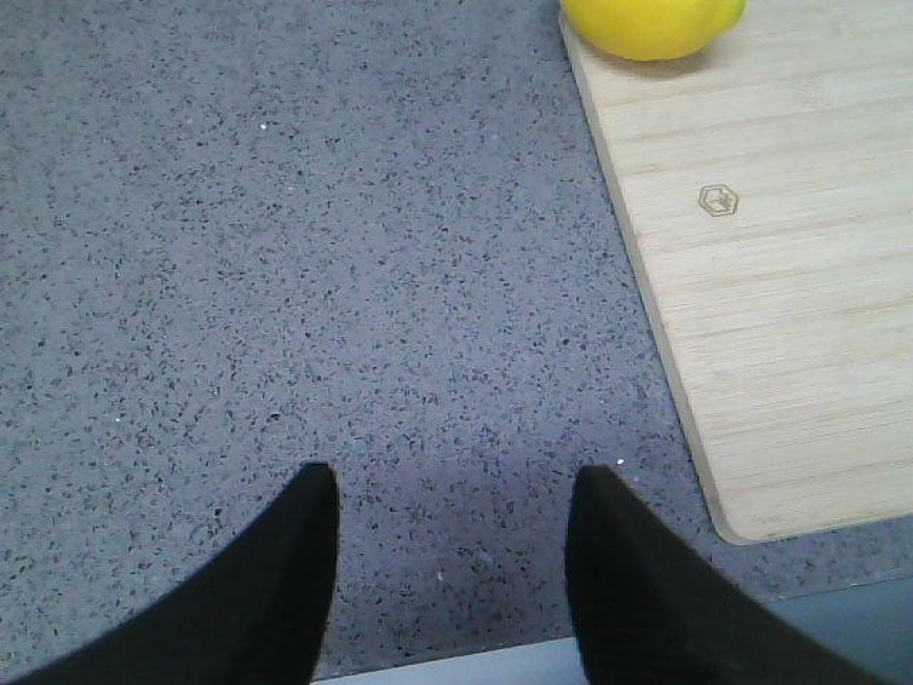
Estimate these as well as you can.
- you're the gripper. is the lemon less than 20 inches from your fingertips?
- Yes.
